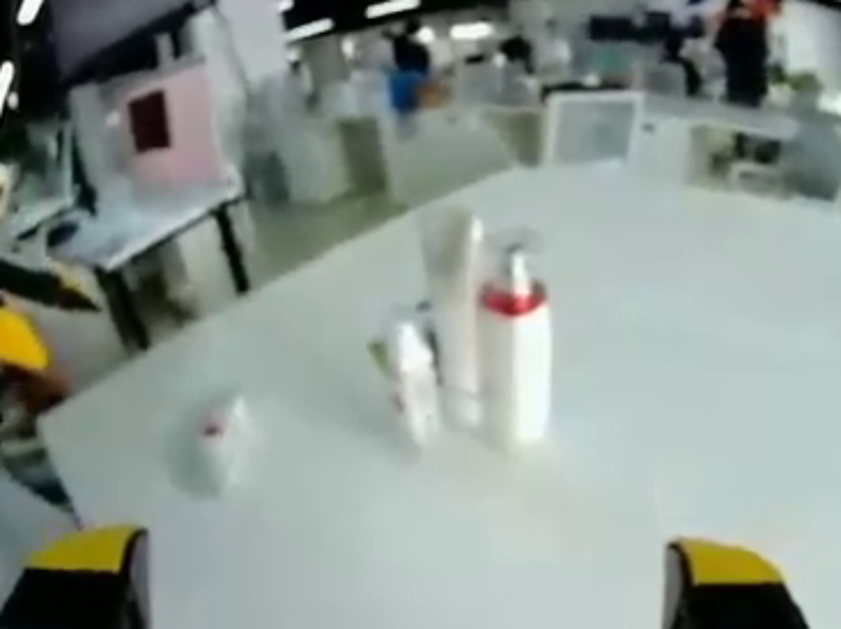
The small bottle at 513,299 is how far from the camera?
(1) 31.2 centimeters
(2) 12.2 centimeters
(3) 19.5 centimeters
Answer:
1
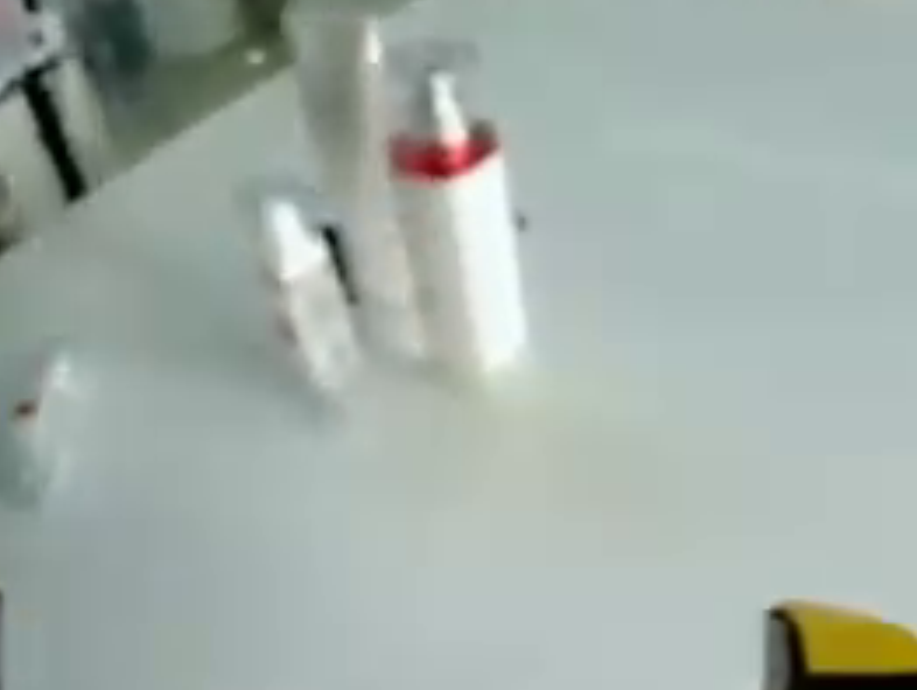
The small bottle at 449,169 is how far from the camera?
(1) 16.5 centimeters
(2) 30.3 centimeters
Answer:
2
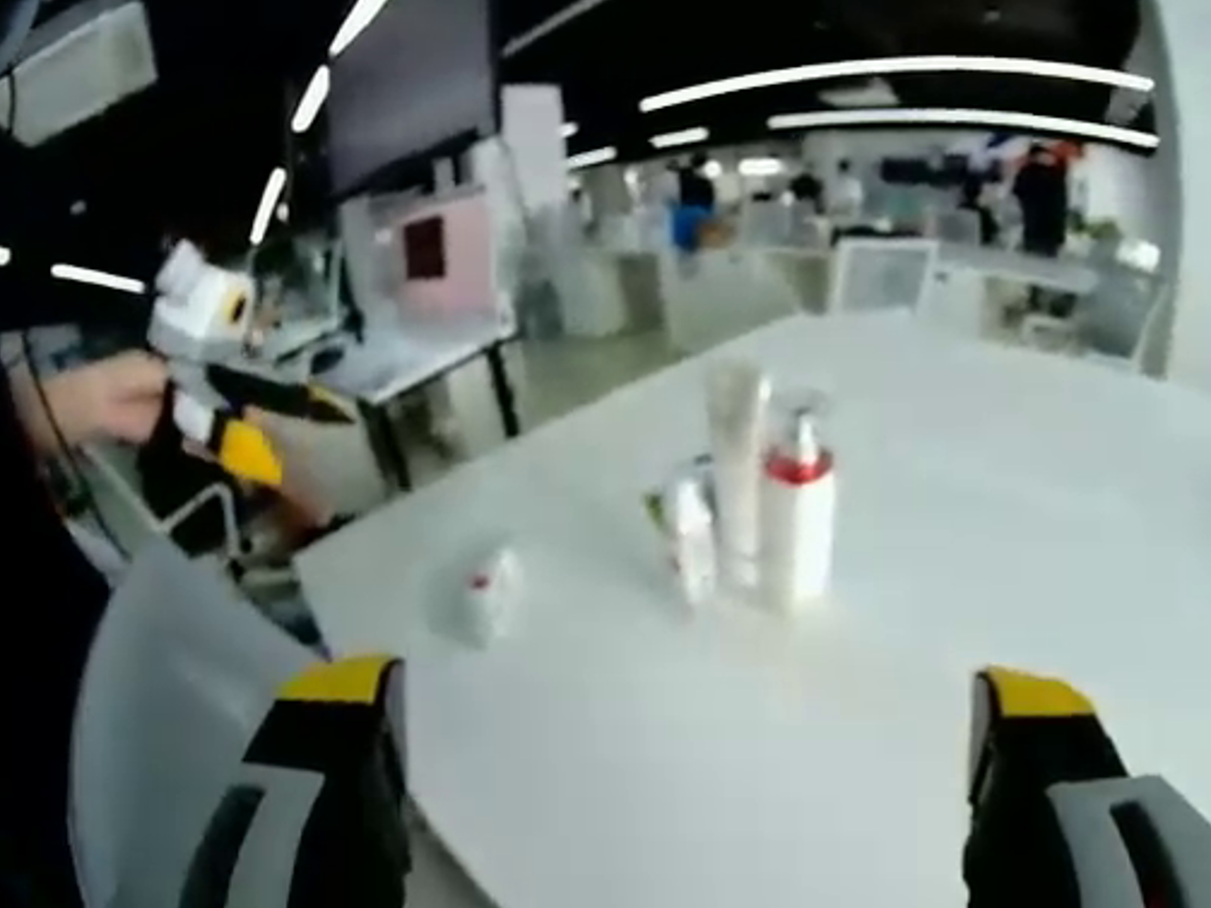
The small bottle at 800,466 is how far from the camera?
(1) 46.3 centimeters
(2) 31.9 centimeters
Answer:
2
